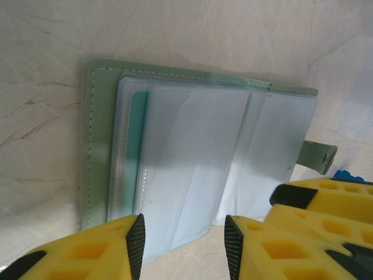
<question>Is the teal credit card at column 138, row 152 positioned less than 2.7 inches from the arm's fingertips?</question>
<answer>yes</answer>
